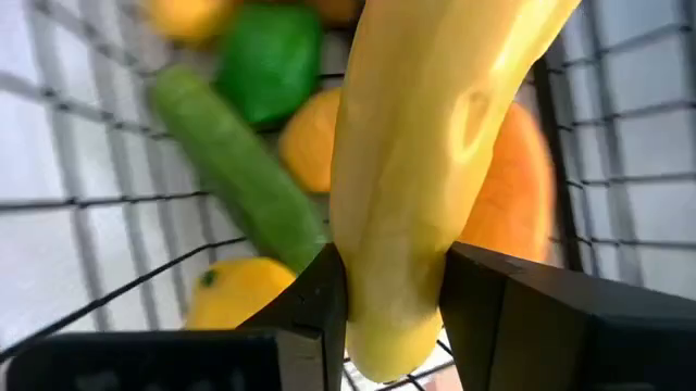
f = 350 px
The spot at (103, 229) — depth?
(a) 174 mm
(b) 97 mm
(a) 174 mm
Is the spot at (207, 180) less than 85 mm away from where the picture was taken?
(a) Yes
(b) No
(b) No
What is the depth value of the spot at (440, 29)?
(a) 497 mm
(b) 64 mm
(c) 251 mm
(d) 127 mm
(b) 64 mm
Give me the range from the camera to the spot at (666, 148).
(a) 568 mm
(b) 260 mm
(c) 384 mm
(b) 260 mm
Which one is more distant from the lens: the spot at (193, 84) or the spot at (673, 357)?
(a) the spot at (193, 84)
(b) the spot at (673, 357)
(a) the spot at (193, 84)
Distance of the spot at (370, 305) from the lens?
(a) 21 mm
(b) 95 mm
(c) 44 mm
(b) 95 mm
